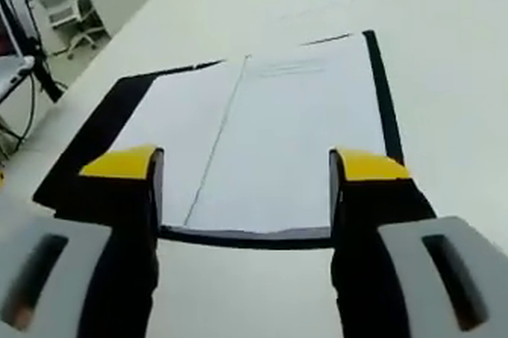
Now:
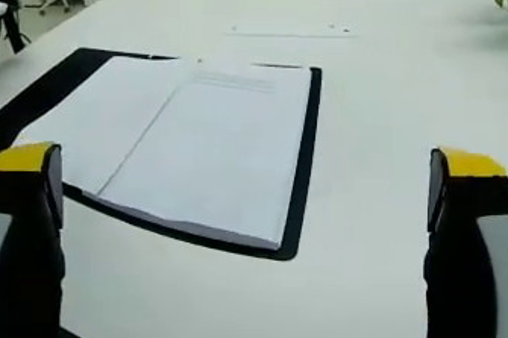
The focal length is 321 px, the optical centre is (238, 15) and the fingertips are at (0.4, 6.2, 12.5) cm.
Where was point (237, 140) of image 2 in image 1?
[314, 126]
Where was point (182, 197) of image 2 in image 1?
[277, 204]
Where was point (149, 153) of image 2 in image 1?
[226, 167]
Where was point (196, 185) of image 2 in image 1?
[287, 186]
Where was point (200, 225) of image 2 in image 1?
[308, 228]
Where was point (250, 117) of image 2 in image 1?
[320, 98]
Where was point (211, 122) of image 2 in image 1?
[281, 115]
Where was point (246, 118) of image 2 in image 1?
[316, 101]
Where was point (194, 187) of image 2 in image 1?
[286, 189]
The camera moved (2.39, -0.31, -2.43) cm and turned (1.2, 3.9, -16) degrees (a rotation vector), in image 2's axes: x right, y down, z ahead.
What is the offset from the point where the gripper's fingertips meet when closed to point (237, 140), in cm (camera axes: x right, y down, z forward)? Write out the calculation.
In image 1: (314, 126)
Lens distortion: too large to triangulate
Depth ≈ 34.6 cm
Right of the camera ≈ -0.1 cm
Down from the camera ≈ 14.2 cm
From the fingertips = (right, down, depth) - fingertips = (-0.1, 14.2, 34.6) - (0.4, 6.2, 12.5) = (-0.5, 8.0, 22.1) cm
Between the fingers? no
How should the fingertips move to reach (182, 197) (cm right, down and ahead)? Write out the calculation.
In image 1: (277, 204)
Lens distortion: too large to triangulate
Depth ≈ 27.1 cm
Right of the camera ≈ -5.4 cm
Down from the camera ≈ 17.6 cm
From the fingertips = (right, down, depth) - fingertips = (-5.4, 17.6, 27.1) - (0.4, 6.2, 12.5) = (-5.8, 11.4, 14.6) cm
Between the fingers? no
